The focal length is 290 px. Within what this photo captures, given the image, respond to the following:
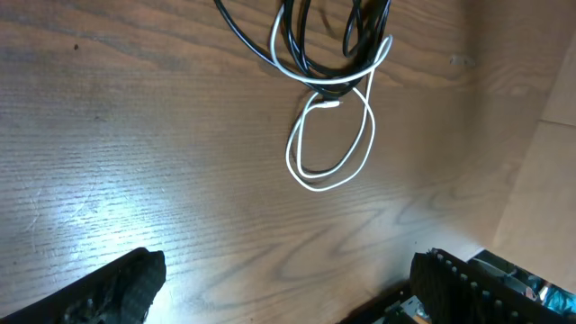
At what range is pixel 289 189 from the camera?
1.024 ft

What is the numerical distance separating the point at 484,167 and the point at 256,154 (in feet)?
1.94

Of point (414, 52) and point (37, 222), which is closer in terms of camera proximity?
point (37, 222)

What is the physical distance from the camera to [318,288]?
40.8 cm

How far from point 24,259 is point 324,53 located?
0.28m

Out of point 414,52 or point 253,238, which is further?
point 414,52

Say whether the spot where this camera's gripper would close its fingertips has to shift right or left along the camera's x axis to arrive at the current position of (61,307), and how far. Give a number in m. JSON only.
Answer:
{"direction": "left", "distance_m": 0.047}

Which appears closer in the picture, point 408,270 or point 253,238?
point 253,238

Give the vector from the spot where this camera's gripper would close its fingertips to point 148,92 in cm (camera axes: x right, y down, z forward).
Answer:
(-9.7, -8.2, 10.6)

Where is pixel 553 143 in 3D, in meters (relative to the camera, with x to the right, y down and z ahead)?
(0.678, -0.049, 0.743)

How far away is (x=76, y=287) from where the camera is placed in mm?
67

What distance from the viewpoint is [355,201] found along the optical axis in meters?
0.39

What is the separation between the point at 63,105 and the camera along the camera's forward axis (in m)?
0.18

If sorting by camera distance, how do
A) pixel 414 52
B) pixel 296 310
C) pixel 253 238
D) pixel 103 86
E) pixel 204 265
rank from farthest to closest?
pixel 296 310 → pixel 414 52 → pixel 253 238 → pixel 204 265 → pixel 103 86

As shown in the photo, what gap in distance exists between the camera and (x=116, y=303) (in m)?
0.08

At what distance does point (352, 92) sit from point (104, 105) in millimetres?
232

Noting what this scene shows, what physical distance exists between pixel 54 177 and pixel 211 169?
10.7cm

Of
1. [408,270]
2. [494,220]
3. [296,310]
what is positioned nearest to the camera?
[296,310]

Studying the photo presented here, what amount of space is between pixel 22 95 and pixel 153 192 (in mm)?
98

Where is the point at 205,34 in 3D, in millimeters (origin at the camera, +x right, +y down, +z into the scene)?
(-61, -93, 211)

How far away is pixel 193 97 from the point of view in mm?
221

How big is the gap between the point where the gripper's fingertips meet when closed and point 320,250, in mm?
301

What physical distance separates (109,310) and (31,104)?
0.507 feet

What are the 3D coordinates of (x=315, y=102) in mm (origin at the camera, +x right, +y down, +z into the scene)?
(25, -60, 293)

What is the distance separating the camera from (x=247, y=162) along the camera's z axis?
269mm

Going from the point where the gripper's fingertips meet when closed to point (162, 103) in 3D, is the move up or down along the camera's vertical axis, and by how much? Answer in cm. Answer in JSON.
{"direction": "up", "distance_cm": 7.6}

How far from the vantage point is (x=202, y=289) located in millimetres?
288
